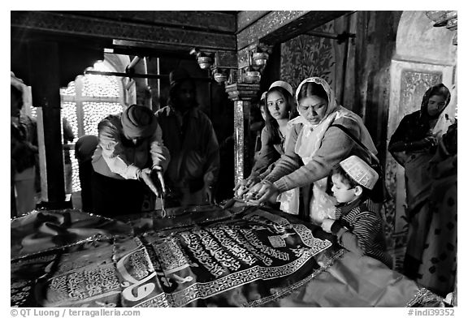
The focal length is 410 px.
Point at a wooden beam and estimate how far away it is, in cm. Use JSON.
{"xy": [119, 31], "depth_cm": 345.4}
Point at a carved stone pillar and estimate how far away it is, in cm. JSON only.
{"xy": [48, 120], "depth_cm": 340.7}
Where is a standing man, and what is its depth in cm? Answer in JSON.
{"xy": [21, 152], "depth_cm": 318.2}
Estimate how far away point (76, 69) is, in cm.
351.7
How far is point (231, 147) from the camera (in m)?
4.364
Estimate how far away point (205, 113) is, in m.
4.244
